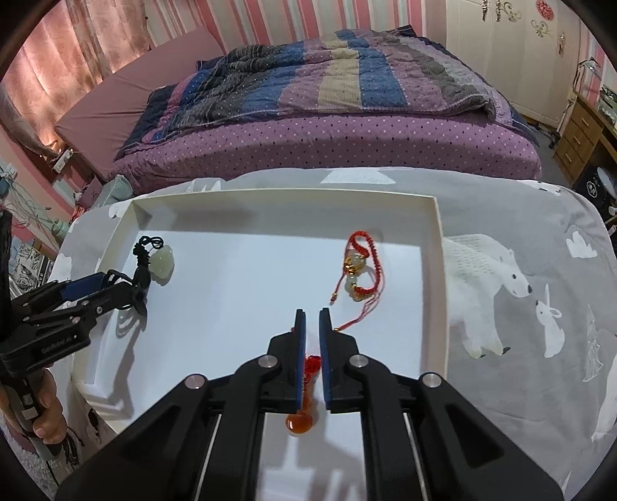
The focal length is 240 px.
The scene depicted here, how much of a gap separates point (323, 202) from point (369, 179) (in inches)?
2.69

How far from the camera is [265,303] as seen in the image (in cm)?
17.8

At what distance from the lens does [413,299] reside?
0.160 metres

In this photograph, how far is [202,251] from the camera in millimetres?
213

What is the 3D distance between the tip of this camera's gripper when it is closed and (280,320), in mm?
49

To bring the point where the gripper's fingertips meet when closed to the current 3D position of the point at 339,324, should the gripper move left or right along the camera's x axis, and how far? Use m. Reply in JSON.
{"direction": "right", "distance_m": 0.021}

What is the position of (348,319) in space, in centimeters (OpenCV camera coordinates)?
(2.8, 4.7, 16.2)

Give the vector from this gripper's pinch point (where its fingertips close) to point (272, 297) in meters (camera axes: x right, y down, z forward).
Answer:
(-0.030, -0.002, 0.051)

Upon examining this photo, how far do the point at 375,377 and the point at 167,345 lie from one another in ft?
0.616

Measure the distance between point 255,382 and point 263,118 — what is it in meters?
0.953

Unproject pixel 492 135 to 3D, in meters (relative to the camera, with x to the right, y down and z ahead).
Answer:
(0.669, -0.429, 0.594)

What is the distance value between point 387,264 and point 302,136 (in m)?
0.724

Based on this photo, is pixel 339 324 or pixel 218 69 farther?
pixel 218 69

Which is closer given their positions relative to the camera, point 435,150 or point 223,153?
point 435,150

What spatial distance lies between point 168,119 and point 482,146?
152.8 cm

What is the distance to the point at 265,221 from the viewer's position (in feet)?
0.674

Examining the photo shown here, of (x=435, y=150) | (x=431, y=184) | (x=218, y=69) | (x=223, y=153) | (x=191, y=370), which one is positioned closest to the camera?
(x=191, y=370)

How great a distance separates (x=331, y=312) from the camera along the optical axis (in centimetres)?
16.7

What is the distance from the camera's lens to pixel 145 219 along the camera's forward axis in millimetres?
245

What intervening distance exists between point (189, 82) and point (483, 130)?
1.585 metres

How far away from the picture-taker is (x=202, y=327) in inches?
6.96

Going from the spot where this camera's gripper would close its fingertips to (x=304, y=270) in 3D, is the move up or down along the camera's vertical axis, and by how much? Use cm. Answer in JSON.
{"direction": "up", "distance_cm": 2.3}

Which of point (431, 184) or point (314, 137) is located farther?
point (314, 137)

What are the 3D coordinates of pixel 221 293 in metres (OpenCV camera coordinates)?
(-0.074, 0.034, 0.189)

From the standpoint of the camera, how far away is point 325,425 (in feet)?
0.422

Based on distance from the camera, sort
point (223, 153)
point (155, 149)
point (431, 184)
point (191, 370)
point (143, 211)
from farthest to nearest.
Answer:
point (155, 149), point (223, 153), point (143, 211), point (431, 184), point (191, 370)

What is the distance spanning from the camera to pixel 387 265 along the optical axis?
0.578 feet
